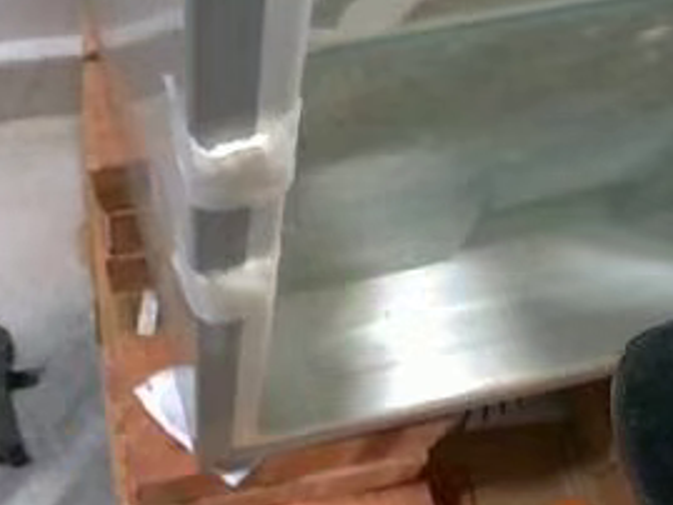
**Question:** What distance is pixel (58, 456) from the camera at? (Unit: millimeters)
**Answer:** The camera is 760 millimeters from pixel (58, 456).

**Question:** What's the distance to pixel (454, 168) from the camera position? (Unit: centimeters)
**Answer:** Maybe 52.4 centimeters.

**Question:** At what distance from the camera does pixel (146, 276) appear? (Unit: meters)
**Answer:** 0.693 meters.

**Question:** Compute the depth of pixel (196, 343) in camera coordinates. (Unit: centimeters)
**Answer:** Approximately 40.8 centimeters.

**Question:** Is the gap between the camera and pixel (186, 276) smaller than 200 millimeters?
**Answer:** no

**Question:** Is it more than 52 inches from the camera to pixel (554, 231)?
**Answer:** no

